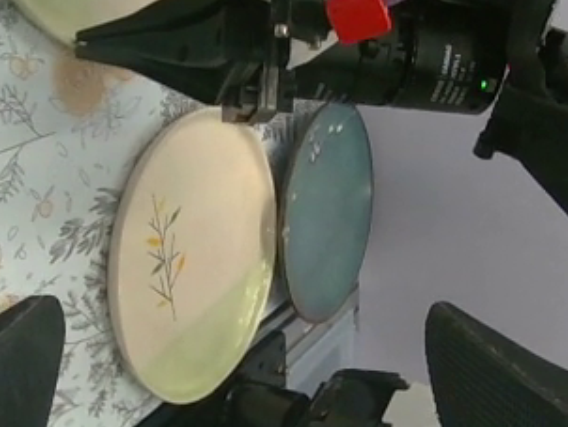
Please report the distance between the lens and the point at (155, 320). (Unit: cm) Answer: Depth: 48.4 cm.
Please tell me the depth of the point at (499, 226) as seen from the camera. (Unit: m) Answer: That's 0.757 m.
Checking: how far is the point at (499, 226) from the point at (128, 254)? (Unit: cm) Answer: Close to 43.7 cm.
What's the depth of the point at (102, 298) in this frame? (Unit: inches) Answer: 17.6 in.
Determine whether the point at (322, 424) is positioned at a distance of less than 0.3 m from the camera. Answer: no
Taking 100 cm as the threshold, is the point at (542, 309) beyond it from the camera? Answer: no
